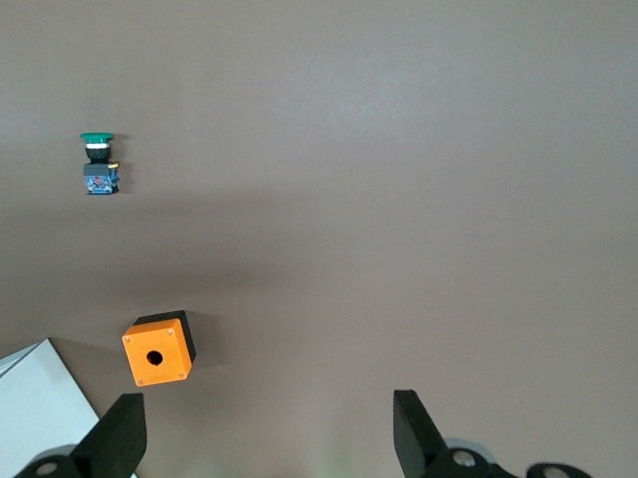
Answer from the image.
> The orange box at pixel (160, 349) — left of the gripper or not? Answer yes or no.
yes
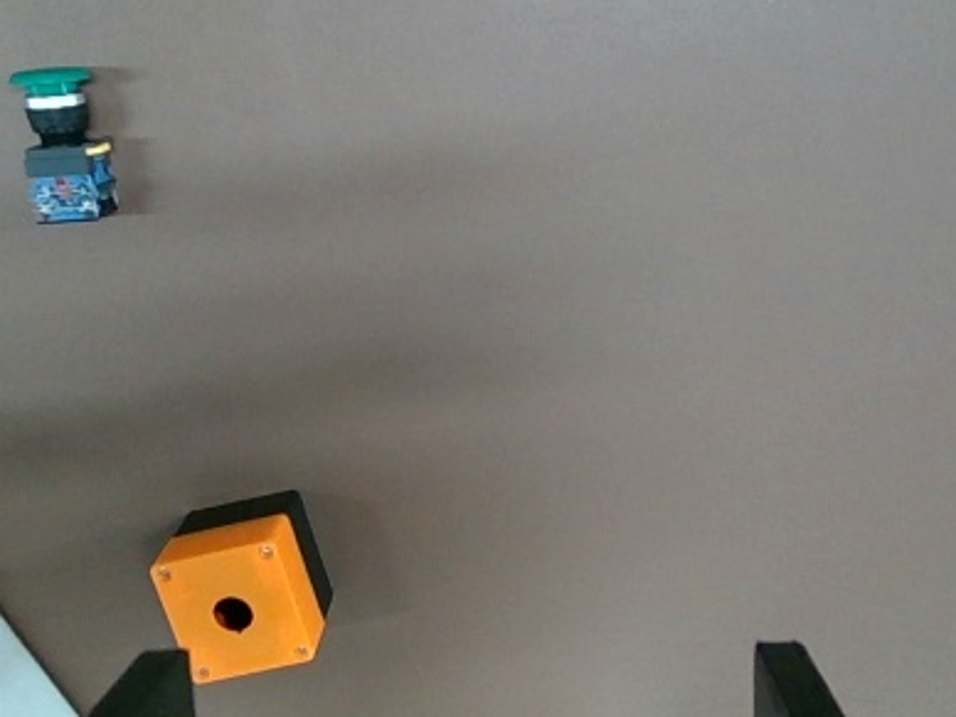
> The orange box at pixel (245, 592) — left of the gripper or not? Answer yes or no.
yes
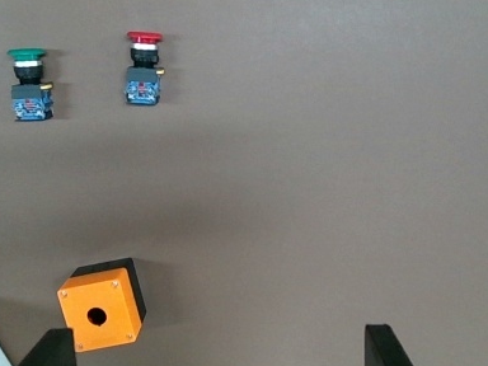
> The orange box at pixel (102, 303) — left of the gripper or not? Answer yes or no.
yes
